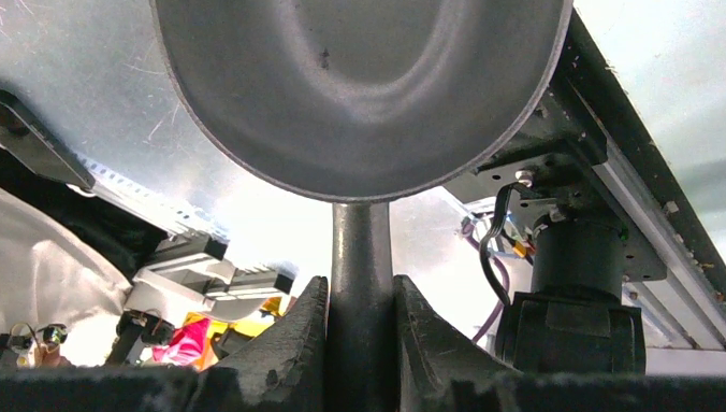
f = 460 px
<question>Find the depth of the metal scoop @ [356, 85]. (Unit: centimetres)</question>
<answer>12.7</answer>
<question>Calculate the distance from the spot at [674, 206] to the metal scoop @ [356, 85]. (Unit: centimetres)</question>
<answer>32.5</answer>
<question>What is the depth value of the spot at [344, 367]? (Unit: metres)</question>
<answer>0.112</answer>
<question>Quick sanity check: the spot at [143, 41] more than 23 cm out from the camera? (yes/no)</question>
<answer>Yes</answer>
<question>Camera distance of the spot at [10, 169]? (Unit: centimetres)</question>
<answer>78.1</answer>
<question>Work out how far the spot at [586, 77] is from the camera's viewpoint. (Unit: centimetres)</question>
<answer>26.5</answer>
